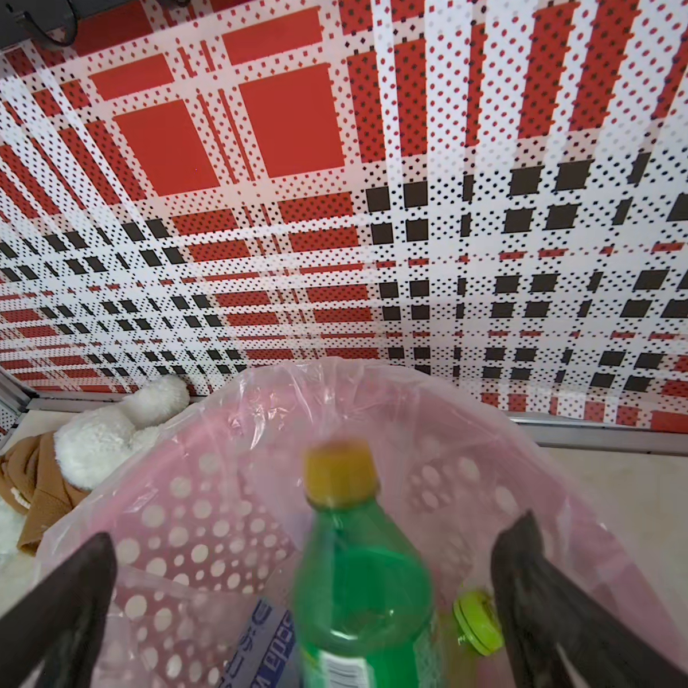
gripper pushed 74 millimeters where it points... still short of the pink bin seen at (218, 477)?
Yes
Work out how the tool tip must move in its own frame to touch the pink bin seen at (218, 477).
5.0 centimeters left; 9.1 centimeters down; 11.6 centimeters forward
